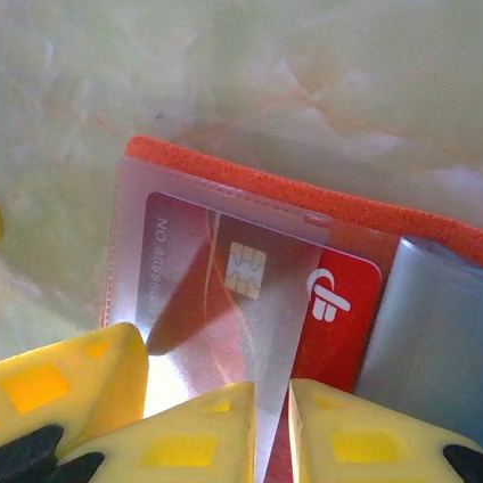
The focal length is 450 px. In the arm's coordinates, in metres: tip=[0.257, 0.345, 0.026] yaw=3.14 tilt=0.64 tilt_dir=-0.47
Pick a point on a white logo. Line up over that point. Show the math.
White logo: pixel (325, 307)
Where the gripper would land: (280, 395)
Offset right in the image ≈ 0.010 m
Offset up in the image ≈ 0.021 m
Image right, in the arm's axes = (cos(yaw), sin(yaw)) = (cos(3.14), sin(3.14)) = (-1.000, 0.002)
Image up, in the arm's axes = (-sin(yaw), cos(yaw)) = (-0.002, -1.000)
Move = offset right · image right + offset up · image up = 0.010 · (-1.000, 0.002) + 0.021 · (-0.002, -1.000) = (-0.010, -0.021) m
Target = tip + move = (0.257, 0.345) + (-0.010, -0.021) = (0.247, 0.324) m
Distance to move = √((-0.010)² + (-0.021)²) = 0.023 m
Lined up before moving (within 0.02 m)? 0.023 ≥ 0.02, so no
